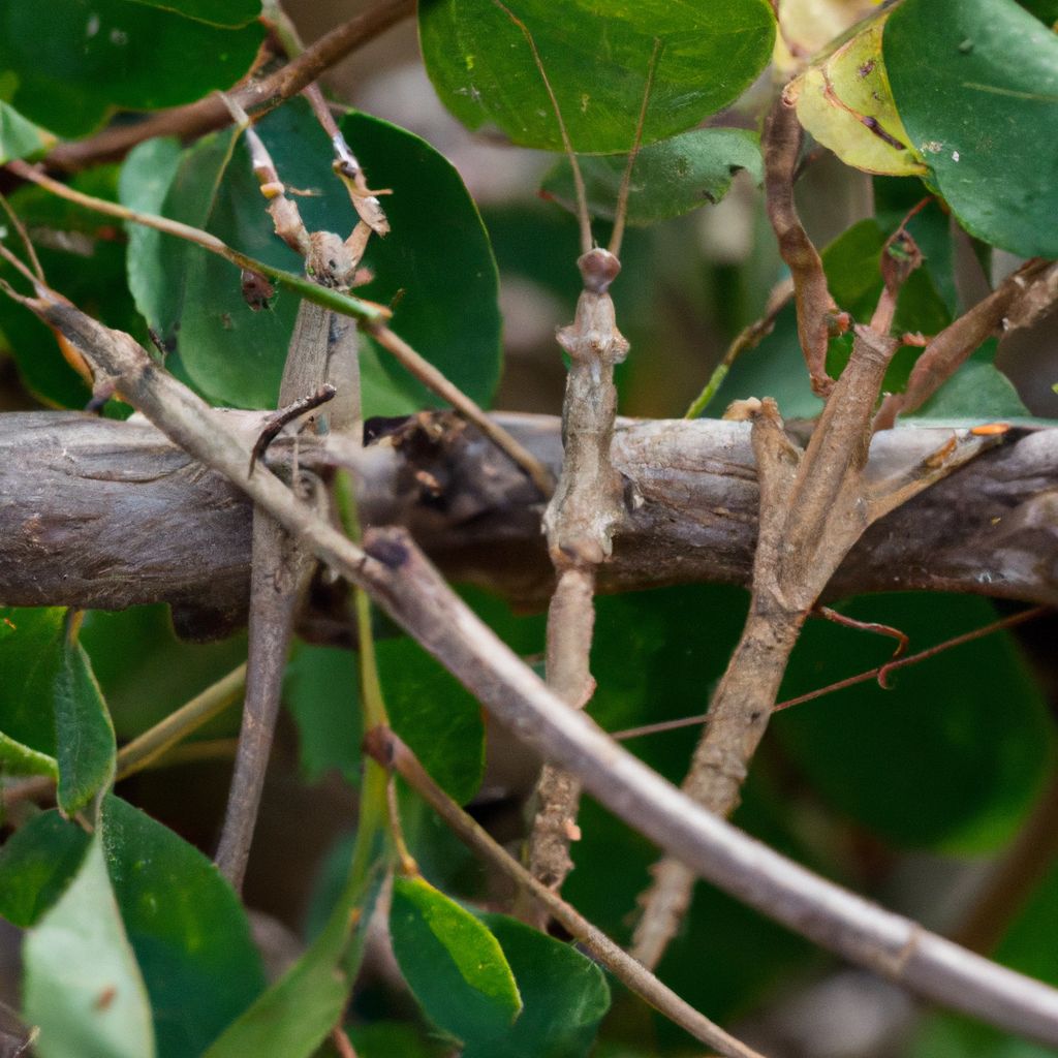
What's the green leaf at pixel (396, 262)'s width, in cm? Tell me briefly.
The width across the green leaf at pixel (396, 262) works out to 3.5cm.
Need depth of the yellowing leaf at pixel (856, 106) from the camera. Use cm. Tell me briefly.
Looking through the camera, the yellowing leaf at pixel (856, 106) is about 16.2cm away.
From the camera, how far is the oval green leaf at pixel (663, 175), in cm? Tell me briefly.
From the viewpoint of this photo, the oval green leaf at pixel (663, 175) is 17.5cm away.
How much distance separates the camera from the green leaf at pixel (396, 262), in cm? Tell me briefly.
Measured from the camera, the green leaf at pixel (396, 262) is 18.2cm away.
